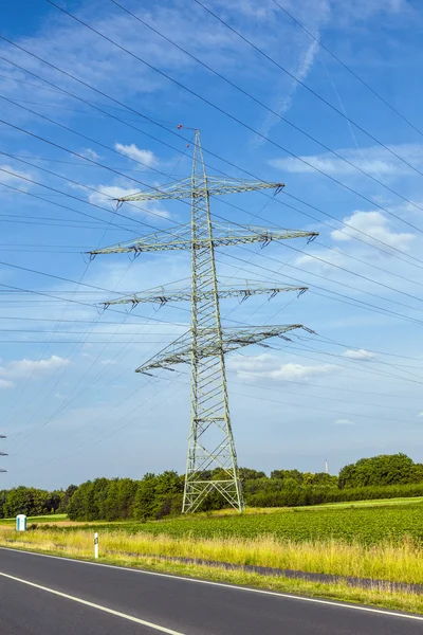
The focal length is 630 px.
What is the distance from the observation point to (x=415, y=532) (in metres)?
24.9

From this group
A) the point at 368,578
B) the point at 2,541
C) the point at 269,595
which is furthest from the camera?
the point at 2,541

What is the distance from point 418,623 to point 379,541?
12327 mm

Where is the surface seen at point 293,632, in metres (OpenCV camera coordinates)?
(1.14, 4.37, 8.80)

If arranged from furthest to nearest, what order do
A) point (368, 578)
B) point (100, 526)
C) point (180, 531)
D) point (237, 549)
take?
1. point (100, 526)
2. point (180, 531)
3. point (237, 549)
4. point (368, 578)

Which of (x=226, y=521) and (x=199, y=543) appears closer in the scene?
(x=199, y=543)

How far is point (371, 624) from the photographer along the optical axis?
9281 millimetres

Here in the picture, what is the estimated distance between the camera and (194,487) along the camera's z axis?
4291 centimetres

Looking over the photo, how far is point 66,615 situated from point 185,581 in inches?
209

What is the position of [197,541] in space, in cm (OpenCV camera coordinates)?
(-57, 894, 2536)

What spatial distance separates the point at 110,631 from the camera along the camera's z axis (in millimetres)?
9031

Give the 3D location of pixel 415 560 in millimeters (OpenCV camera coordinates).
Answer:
(5053, 6024, 15750)

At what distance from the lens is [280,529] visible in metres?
30.1

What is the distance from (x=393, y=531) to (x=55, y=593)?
16601 mm

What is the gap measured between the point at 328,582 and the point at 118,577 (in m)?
5.56

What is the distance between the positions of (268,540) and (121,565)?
5.14 meters

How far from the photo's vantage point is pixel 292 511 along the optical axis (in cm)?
5447

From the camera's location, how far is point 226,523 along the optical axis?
35.9 m

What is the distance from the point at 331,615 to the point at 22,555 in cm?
2070

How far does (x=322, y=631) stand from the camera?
884 centimetres

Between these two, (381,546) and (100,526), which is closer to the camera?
(381,546)

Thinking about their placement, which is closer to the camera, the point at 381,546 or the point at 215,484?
the point at 381,546

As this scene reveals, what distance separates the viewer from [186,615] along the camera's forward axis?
10305 mm
